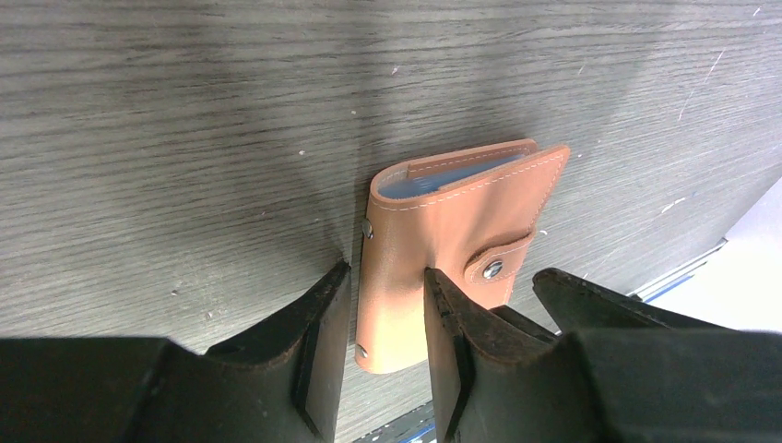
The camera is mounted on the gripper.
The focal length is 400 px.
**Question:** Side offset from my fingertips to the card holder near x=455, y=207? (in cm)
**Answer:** 2.3 centimetres right

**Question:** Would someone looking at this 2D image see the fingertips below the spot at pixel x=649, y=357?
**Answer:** no

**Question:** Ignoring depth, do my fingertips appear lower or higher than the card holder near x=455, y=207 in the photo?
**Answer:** lower

